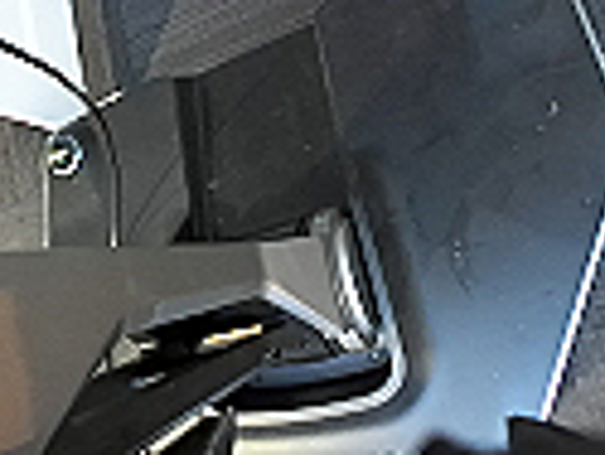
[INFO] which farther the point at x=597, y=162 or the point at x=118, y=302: the point at x=597, y=162
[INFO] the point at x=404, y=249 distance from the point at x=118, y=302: 11.7 inches
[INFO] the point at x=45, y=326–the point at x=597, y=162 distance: 15.6 inches
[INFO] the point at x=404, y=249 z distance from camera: 15.4 inches
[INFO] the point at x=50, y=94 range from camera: 28.2 inches
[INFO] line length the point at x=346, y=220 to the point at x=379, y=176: 3.0 inches
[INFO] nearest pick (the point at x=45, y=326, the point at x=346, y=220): the point at x=45, y=326
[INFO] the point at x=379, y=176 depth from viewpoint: 16.1 inches
